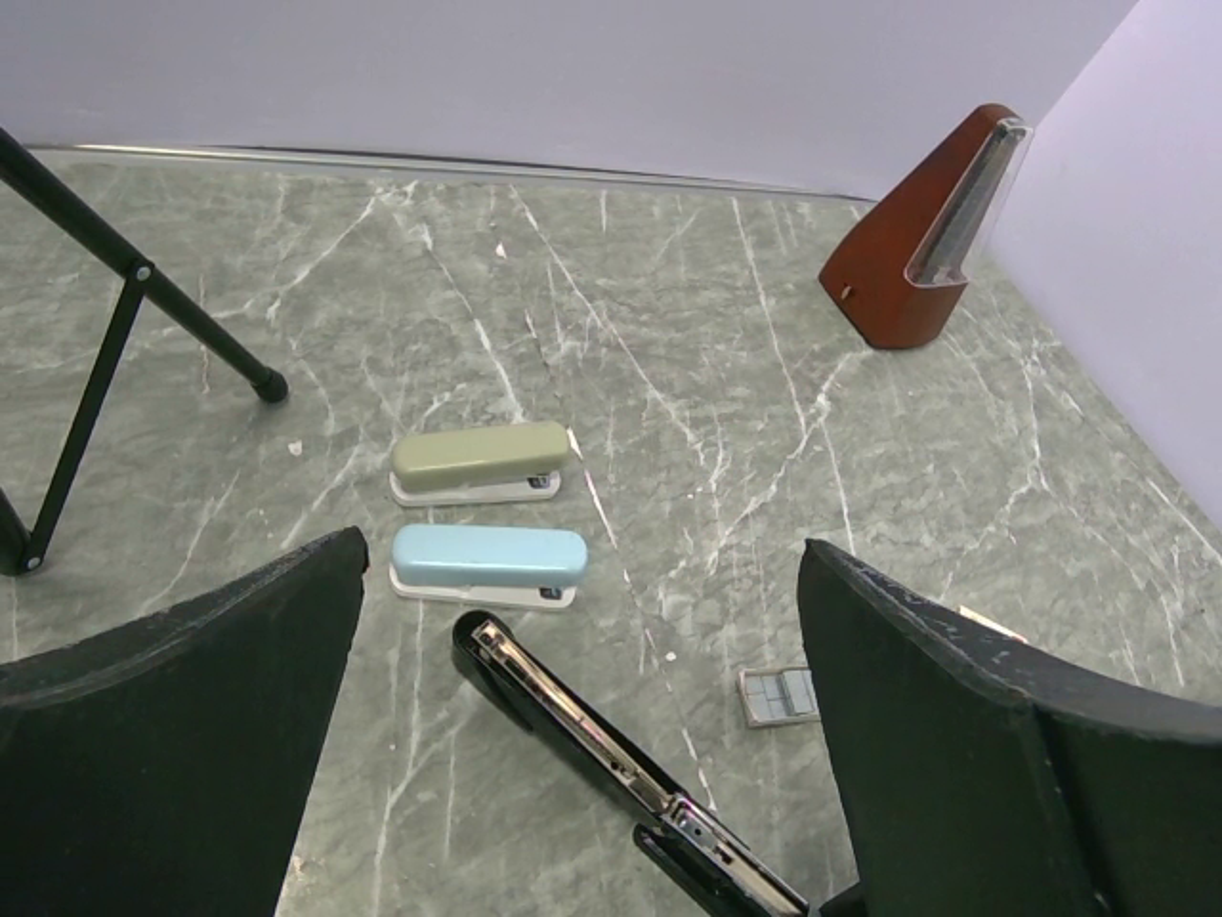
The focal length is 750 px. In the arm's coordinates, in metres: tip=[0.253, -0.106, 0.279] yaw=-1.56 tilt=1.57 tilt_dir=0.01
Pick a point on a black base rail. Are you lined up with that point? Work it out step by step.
Black base rail: pixel (125, 262)
Where the gripper would land, going straight down: (423, 844)
Error right in the image ≈ -0.170 m
Error up in the image ≈ 0.175 m
Image right, in the arm's axes = (cos(yaw), sin(yaw)) = (cos(-1.56), sin(-1.56)) = (0.011, -1.000)
Image up, in the arm's axes = (-sin(yaw), cos(yaw)) = (1.000, 0.011)
Move = error right · image right + error up · image up = -0.170 · (0.011, -1.000) + 0.175 · (1.000, 0.011) = (0.173, 0.172) m
Target = tip + move = (0.253, -0.106) + (0.173, 0.172) = (0.426, 0.066) m
Length of the move = √(0.173² + 0.172²) = 0.244 m
Lined up (within 0.02 m)? 0.244 ≥ 0.02, so no
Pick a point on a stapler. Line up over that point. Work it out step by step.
Stapler: pixel (482, 564)
Where the gripper would land, going straight down: (423, 844)
Error right in the image ≈ 0.004 m
Error up in the image ≈ 0.128 m
Image right, in the arm's axes = (cos(yaw), sin(yaw)) = (cos(-1.56), sin(-1.56)) = (0.011, -1.000)
Image up, in the arm's axes = (-sin(yaw), cos(yaw)) = (1.000, 0.011)
Move = error right · image right + error up · image up = 0.004 · (0.011, -1.000) + 0.128 · (1.000, 0.011) = (0.128, -0.003) m
Target = tip + move = (0.253, -0.106) + (0.128, -0.003) = (0.381, -0.109) m
Length of the move = √(0.128² + (-0.003)²) = 0.128 m
Lined up already (within 0.02 m)? 0.128 ≥ 0.02, so no
